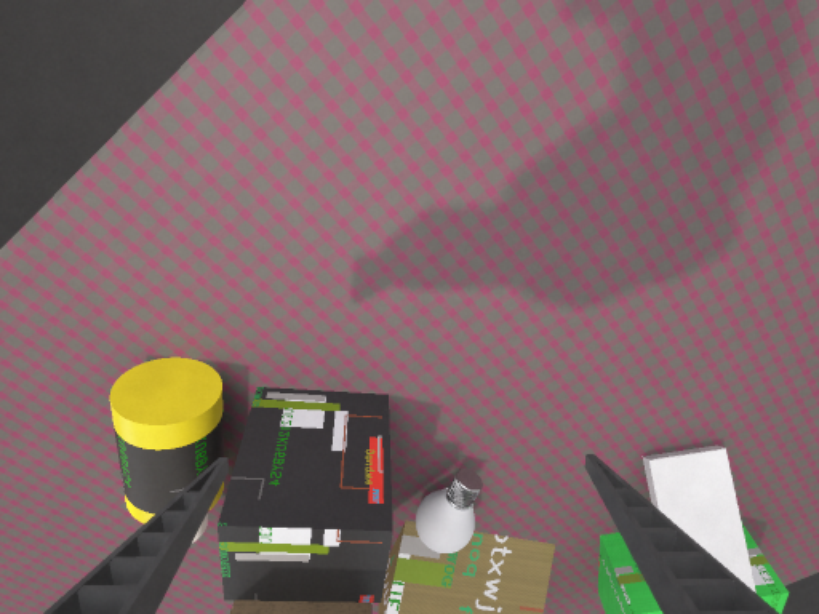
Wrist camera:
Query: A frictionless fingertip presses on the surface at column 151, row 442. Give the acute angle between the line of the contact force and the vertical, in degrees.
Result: 1 deg
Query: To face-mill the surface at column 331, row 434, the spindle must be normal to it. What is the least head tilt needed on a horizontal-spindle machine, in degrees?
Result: 0 deg
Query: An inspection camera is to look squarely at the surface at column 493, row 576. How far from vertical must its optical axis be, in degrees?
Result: 36 deg
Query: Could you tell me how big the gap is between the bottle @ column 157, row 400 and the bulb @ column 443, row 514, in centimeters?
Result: 11.3 cm
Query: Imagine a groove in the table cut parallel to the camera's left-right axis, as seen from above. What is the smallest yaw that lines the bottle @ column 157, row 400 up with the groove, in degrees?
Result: 81 deg
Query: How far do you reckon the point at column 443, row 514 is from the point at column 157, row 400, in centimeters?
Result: 16.9 cm
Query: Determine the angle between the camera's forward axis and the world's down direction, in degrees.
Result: 32 deg
